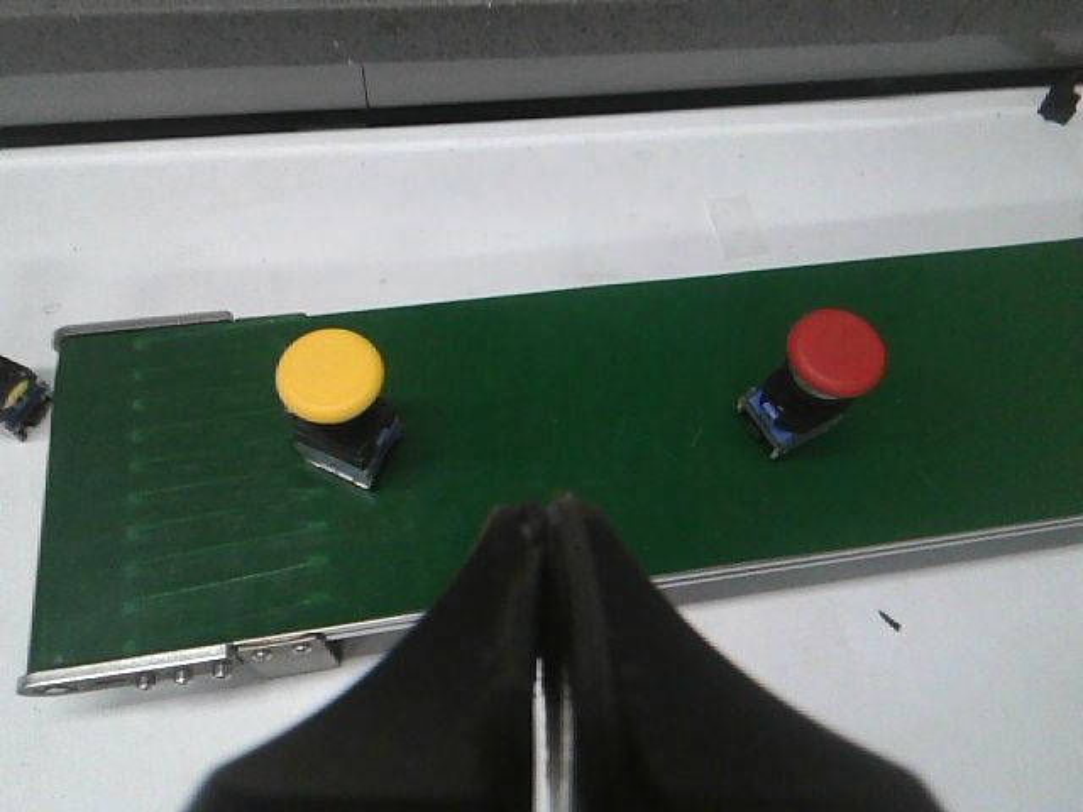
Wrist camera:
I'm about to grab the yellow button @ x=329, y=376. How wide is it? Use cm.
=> 3.7
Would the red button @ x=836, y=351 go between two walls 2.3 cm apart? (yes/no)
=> No
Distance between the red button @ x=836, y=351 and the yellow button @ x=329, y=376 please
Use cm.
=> 18.8
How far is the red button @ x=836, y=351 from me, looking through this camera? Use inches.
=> 12.4
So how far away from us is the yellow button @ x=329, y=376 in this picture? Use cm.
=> 29.5
